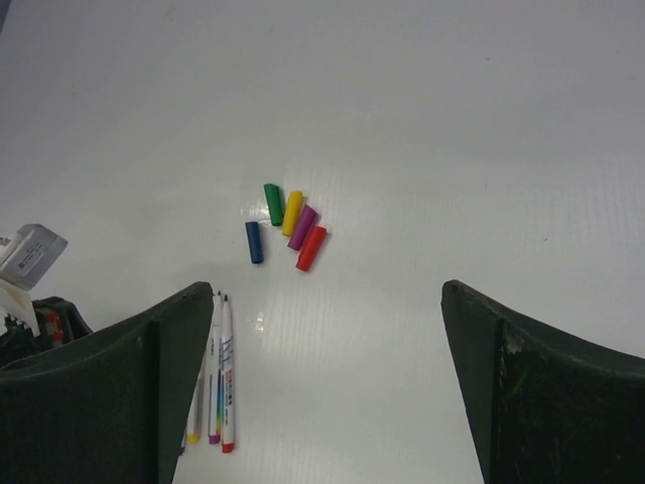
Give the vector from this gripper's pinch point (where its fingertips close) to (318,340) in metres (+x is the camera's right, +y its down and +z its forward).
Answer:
(-0.007, 0.062, 0.182)

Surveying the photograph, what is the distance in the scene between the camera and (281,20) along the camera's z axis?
0.43 metres

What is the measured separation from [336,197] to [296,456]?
21.9 cm

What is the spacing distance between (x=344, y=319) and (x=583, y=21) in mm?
305

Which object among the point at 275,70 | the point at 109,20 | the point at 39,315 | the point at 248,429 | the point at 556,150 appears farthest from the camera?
the point at 109,20

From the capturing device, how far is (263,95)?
1.361 feet

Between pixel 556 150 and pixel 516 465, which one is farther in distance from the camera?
pixel 556 150

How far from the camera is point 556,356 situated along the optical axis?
0.254 ft

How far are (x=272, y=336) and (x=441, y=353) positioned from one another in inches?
5.66

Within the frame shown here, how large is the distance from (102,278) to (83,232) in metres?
0.07

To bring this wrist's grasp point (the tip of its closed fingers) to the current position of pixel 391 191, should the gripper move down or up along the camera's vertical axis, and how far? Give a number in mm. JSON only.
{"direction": "up", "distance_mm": 64}

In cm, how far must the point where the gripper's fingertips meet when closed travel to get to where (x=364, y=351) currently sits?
18.1

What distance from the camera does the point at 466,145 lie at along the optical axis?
32.3 cm

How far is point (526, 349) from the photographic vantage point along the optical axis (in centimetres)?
8.6

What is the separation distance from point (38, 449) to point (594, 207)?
0.33 meters

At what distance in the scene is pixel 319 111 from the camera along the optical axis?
1.259 feet

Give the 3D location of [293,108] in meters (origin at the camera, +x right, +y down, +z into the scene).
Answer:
(-0.035, -0.139, 0.396)

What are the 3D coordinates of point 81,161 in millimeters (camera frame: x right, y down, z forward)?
(-317, -109, 501)

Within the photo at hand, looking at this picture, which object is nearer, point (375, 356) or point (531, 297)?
point (531, 297)

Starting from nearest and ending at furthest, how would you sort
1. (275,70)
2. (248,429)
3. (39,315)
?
1. (39,315)
2. (248,429)
3. (275,70)

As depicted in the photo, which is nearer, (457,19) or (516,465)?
(516,465)

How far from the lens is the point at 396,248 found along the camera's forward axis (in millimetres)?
325

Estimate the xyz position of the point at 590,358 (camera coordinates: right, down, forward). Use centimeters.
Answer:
(5.0, 2.1, 7.5)

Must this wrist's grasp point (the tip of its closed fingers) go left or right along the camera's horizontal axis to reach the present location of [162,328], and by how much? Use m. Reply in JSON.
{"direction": "left", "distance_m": 0.043}

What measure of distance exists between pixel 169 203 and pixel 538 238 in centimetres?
35.8

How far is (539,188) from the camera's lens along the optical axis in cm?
29.5

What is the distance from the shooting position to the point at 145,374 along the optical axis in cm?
9.6
